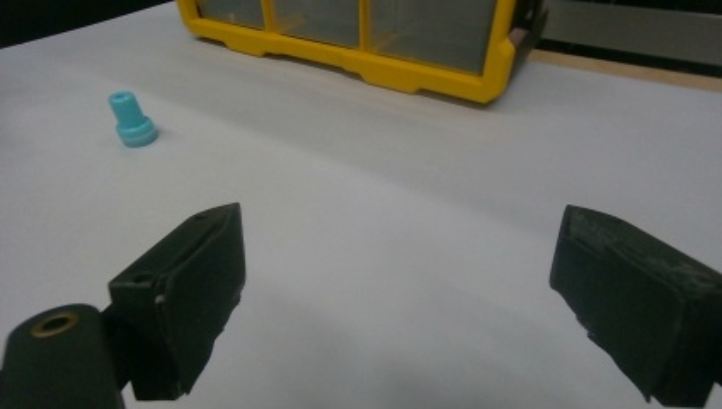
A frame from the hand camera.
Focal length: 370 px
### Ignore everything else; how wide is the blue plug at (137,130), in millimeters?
Something like 22 millimeters.

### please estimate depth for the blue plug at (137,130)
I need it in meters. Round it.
The camera is 0.28 meters from the blue plug at (137,130).

